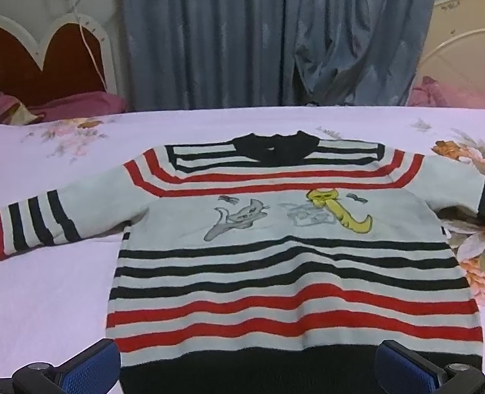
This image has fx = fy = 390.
distance from camera to the small striped sweater near (290, 264) - 43.8 cm.
distance from camera to pixel (370, 352) - 33.6 cm.
distance from camera to the heart-shaped headboard near (31, 62) - 171.5 cm.
distance from camera to pixel (412, 382) - 10.0 cm.
